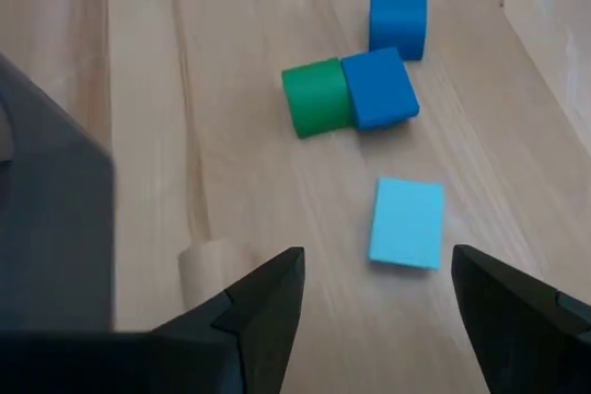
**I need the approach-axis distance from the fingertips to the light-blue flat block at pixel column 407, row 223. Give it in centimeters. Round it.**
Approx. 4 cm.

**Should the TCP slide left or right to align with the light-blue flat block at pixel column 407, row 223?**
Right.

